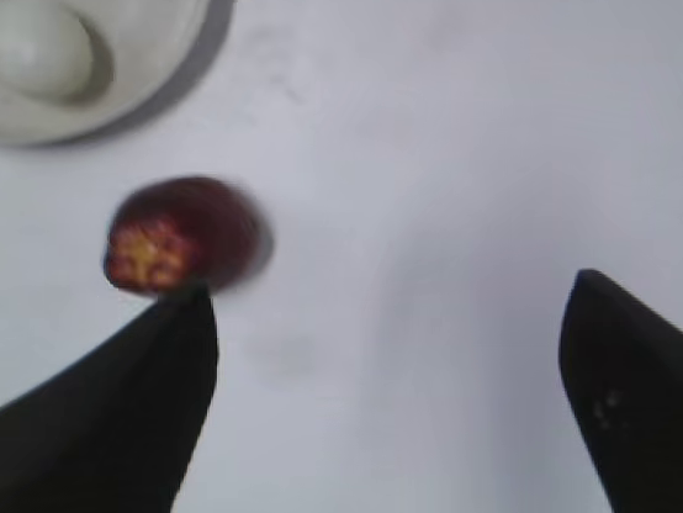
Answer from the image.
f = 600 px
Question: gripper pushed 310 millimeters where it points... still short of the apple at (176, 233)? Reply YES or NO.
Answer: NO

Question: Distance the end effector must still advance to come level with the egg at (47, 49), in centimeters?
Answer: around 24.0 centimeters

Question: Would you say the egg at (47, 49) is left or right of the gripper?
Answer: left

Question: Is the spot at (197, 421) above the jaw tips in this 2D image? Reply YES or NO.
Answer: NO

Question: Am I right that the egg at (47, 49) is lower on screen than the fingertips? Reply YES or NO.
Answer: NO

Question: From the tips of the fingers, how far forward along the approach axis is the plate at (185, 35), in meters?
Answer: around 0.252 meters

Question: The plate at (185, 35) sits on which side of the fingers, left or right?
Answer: left

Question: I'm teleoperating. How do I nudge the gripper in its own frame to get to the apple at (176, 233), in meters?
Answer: left 0.100 meters, down 0.063 meters, forward 0.160 meters

